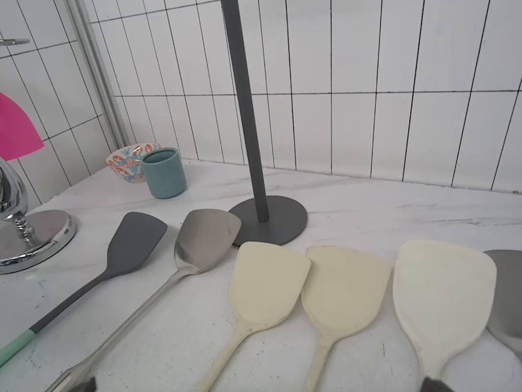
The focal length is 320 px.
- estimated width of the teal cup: 7 cm
